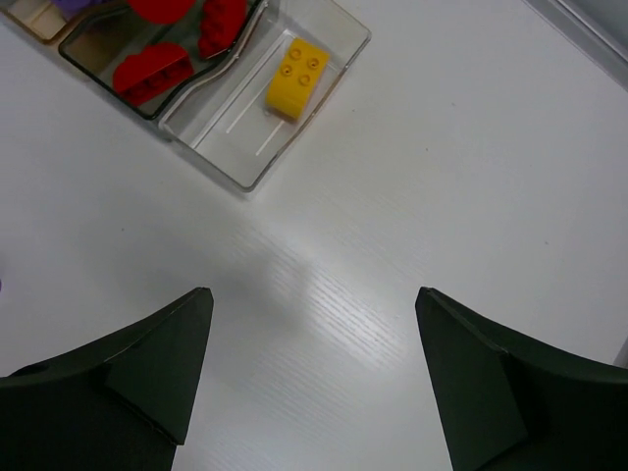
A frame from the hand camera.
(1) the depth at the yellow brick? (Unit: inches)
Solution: 12in
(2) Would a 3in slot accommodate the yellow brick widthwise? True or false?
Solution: true
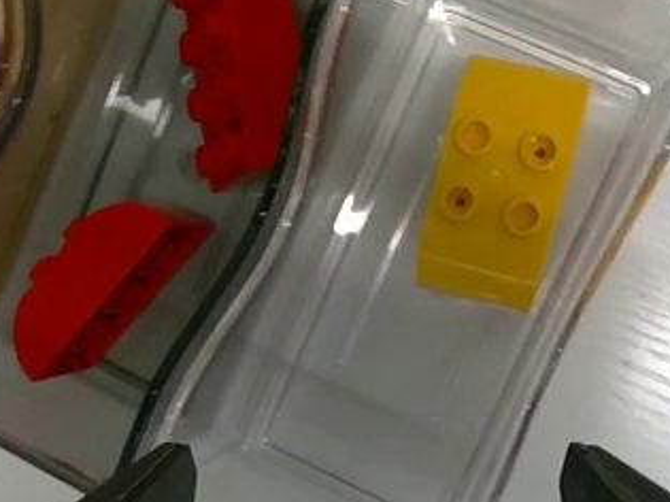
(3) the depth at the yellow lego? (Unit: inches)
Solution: 8in
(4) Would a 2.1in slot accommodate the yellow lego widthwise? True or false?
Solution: true
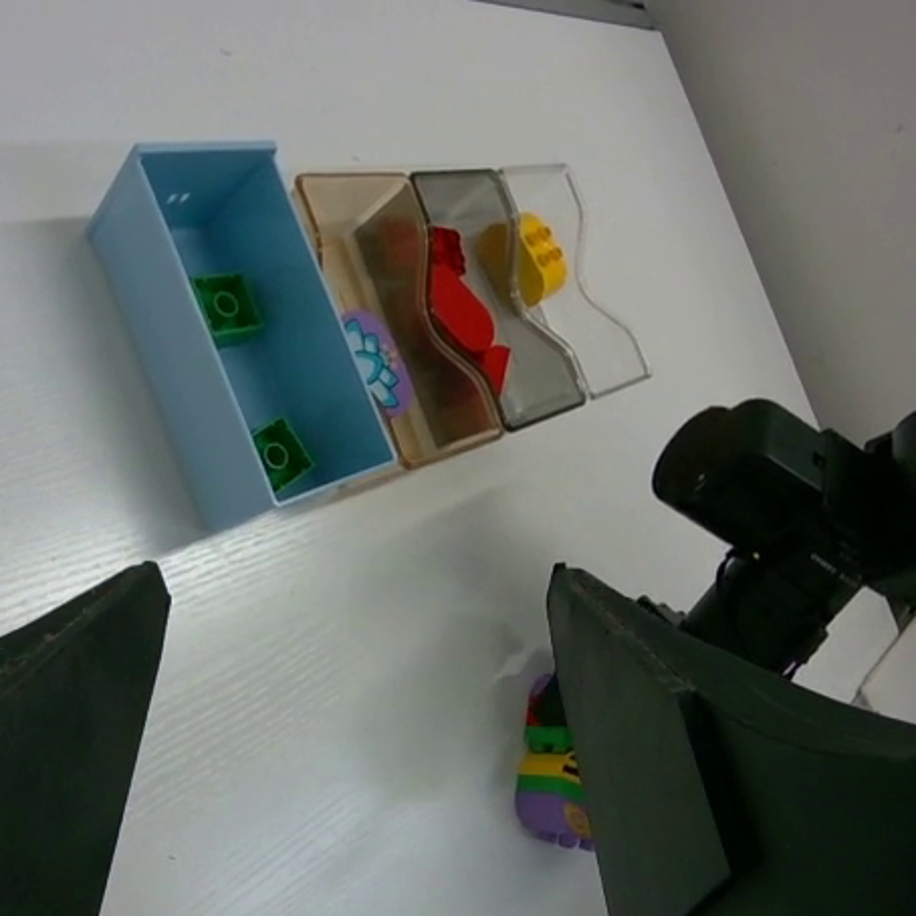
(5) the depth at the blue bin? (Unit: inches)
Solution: 16in
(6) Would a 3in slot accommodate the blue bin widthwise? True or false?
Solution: false
